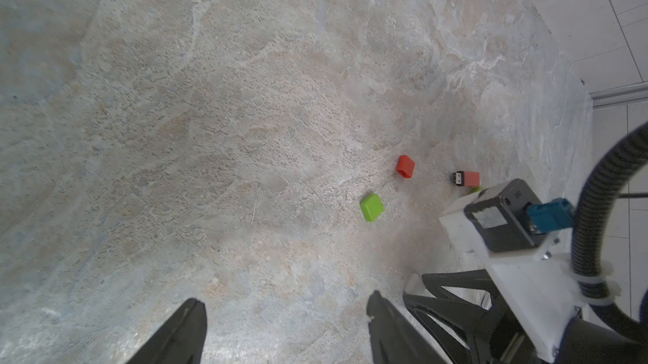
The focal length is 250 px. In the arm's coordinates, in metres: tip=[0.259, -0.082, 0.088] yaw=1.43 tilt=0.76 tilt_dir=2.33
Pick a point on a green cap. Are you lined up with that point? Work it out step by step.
Green cap: at (372, 206)
Spot straight below the gripper: (228, 260)
Offset right in the picture ≈ 0.121 m
Offset up in the picture ≈ 0.026 m
Picture right, in the arm's axes = (cos(yaw), sin(yaw)) = (cos(1.43), sin(1.43)) = (0.140, 0.990)
Picture up, in the arm's axes = (-sin(yaw), cos(yaw)) = (-0.990, 0.140)
Move = offset right × picture right + offset up × picture up = 0.121 × (0.140, 0.990) + 0.026 × (-0.990, 0.140) = (-0.009, 0.123) m
New position = tip + move = (0.259, -0.082) + (-0.009, 0.123) = (0.250, 0.041) m
Distance to move = √((-0.009)² + 0.123²) = 0.123 m
Lined up (within 0.02 m)? 0.123 ≥ 0.02, so no
